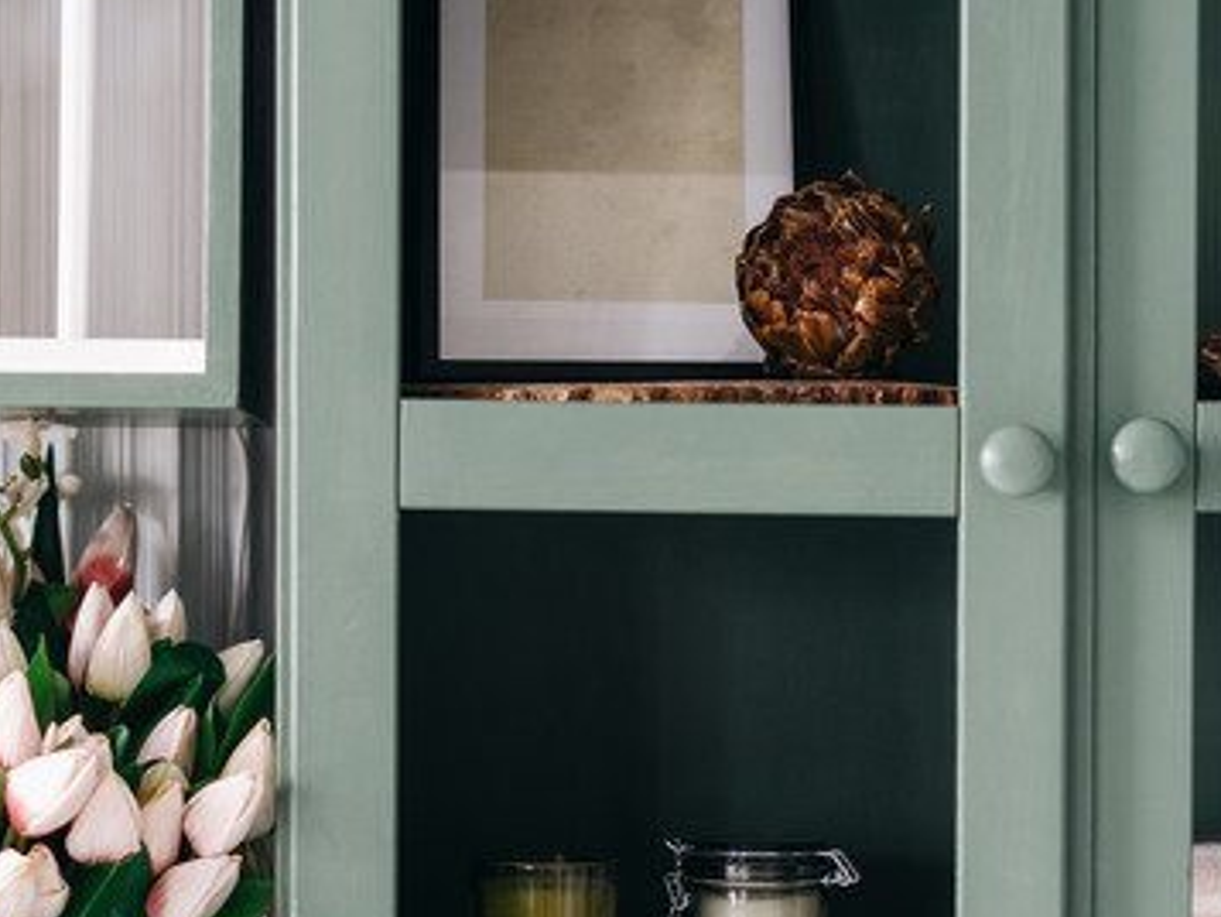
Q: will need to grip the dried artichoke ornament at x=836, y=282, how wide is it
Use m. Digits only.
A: 0.1
